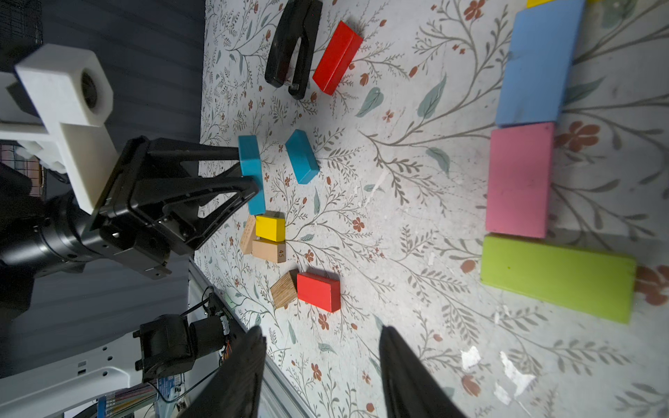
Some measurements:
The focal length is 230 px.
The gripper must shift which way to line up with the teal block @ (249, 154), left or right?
left
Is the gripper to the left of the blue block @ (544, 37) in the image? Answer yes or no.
yes
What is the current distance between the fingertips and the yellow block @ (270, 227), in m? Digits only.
0.257
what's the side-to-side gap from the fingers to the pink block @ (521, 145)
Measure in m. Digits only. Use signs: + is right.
0.115
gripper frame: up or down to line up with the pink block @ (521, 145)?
up
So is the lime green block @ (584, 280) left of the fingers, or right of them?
right
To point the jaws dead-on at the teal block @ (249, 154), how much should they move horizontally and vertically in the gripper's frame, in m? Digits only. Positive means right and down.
-0.057, -0.041
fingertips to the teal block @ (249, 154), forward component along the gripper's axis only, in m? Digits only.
0.110
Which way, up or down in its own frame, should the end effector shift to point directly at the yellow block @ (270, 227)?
down
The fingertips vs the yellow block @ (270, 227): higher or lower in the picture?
lower
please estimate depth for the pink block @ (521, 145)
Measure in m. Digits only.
0.137
